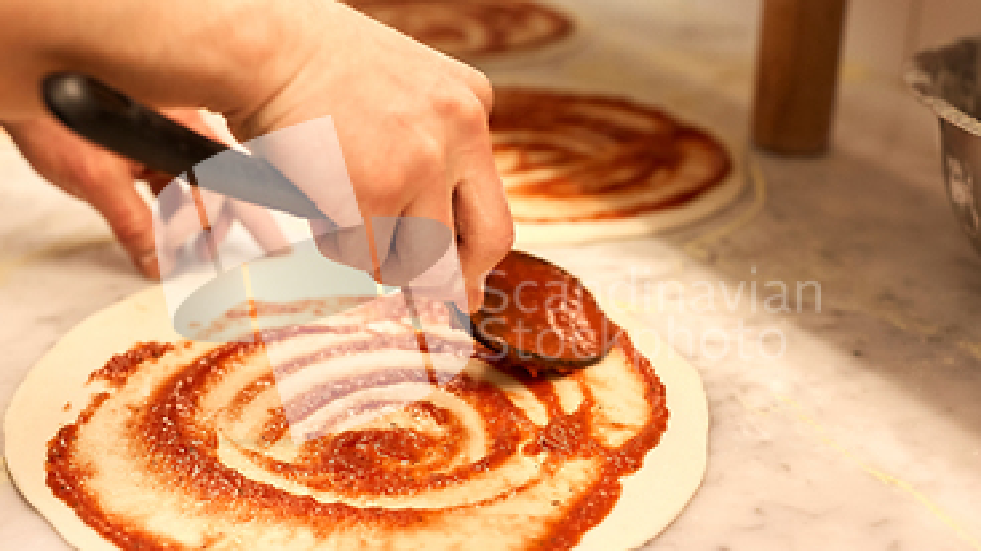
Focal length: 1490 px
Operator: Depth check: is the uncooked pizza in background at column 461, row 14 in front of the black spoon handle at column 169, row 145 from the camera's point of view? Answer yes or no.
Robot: no
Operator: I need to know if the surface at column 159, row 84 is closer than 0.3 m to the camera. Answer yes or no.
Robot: no
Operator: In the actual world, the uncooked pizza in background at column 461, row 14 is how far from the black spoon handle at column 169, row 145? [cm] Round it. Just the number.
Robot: 91
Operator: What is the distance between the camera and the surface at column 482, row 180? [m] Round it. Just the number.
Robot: 0.69
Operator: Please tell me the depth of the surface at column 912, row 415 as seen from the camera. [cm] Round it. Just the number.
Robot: 75
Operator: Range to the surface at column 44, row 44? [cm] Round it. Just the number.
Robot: 57
